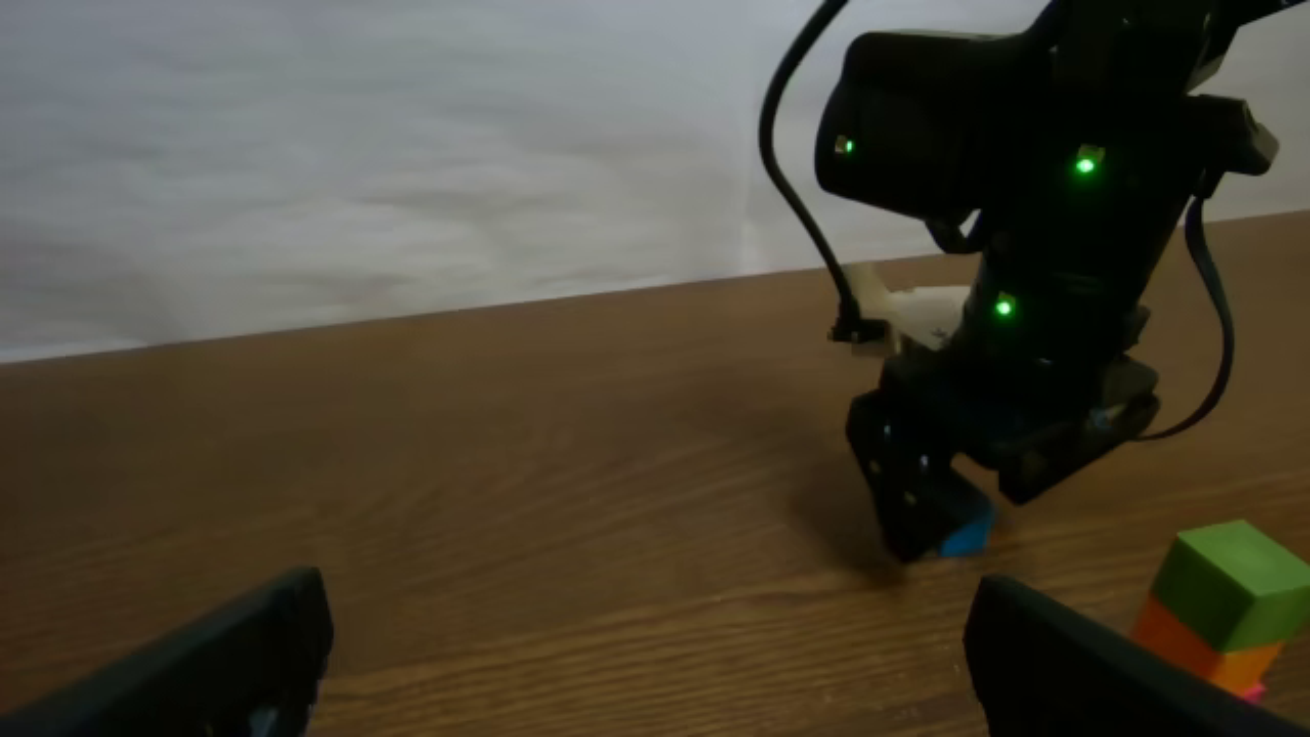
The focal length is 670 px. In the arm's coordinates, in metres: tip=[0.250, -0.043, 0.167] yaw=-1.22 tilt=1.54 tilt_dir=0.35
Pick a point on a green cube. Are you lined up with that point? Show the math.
Green cube: at (1231, 586)
Going straight down, the gripper lands: below the picture
Gap right in the picture ≈ 0.176 m
Gap up in the picture ≈ 0.092 m
Picture right, in the arm's axes = (cos(yaw), sin(yaw)) = (cos(-1.22), sin(-1.22)) = (0.344, -0.939)
Picture up, in the arm's axes = (-sin(yaw), cos(yaw)) = (0.939, 0.344)
Move = gap right × picture right + gap up × picture up = 0.176 × (0.344, -0.939) + 0.092 × (0.939, 0.344) = (0.147, -0.134) m
Goal = tip + move = (0.250, -0.043) + (0.147, -0.134) = (0.397, -0.177) m
Length of the move = √(0.147² + (-0.134)²) = 0.199 m
Lined up (within 0.02 m)? 0.199 ≥ 0.02, so no
